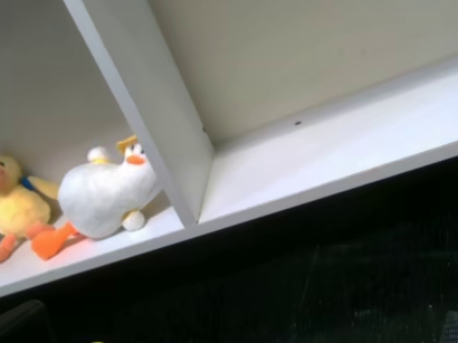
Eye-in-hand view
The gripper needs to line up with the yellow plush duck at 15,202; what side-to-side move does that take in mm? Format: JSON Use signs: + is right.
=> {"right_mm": -263}
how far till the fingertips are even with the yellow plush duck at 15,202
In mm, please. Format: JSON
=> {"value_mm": 312}
